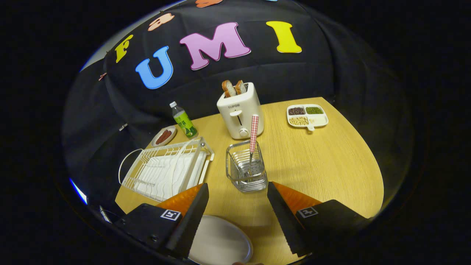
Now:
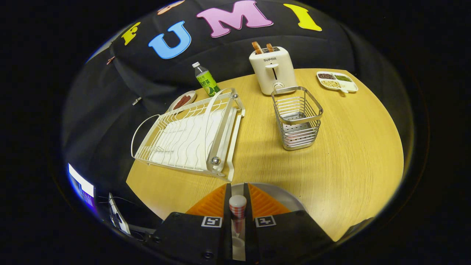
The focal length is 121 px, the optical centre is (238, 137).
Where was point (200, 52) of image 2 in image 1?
[181, 85]
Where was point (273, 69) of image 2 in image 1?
[237, 116]
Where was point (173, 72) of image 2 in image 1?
[156, 103]
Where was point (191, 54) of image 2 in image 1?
[173, 86]
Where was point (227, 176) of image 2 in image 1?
hidden
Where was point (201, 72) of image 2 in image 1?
[177, 112]
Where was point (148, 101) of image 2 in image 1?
[133, 129]
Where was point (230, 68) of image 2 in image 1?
[208, 104]
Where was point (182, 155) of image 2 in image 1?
[161, 190]
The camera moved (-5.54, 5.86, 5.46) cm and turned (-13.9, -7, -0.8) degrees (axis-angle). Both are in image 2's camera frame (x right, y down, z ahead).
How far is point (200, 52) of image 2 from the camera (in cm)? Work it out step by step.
Match in image 1: (181, 85)
Lens distortion: too large to triangulate
Depth ≈ 50.1 cm
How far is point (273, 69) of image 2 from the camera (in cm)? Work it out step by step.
Match in image 1: (237, 116)
Lens distortion: too large to triangulate
Depth ≈ 27.4 cm
